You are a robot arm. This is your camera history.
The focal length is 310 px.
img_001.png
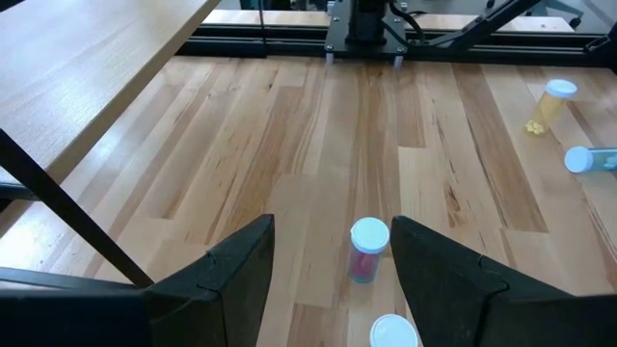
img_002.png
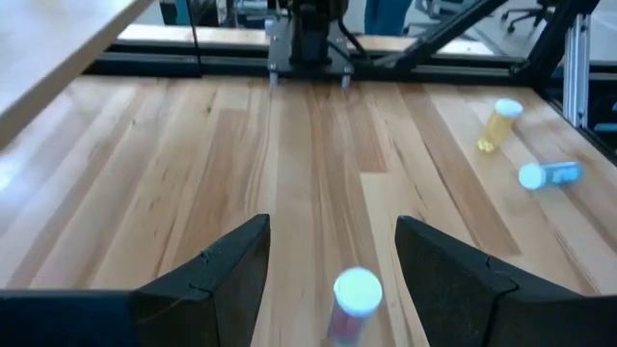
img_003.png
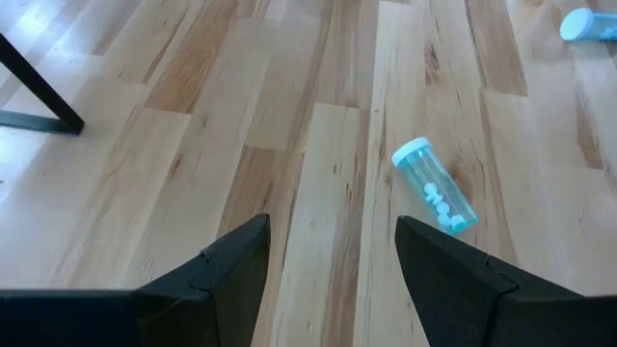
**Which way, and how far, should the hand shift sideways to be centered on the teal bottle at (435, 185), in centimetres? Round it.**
Should be 7 cm right.

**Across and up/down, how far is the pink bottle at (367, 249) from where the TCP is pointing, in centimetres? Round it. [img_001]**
Translate 3 cm right and 7 cm down.

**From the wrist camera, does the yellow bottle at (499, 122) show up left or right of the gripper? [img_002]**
From what I can see, right.

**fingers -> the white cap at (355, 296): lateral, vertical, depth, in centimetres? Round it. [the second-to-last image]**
Head 2 cm right, 7 cm down and 5 cm forward.

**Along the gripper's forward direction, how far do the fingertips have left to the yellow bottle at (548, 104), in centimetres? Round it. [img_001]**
About 25 cm along the axis.

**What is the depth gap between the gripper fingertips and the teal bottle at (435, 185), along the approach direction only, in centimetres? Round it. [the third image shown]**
Estimated 9 cm.

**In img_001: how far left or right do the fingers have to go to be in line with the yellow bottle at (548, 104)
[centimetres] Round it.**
It's 25 cm right.

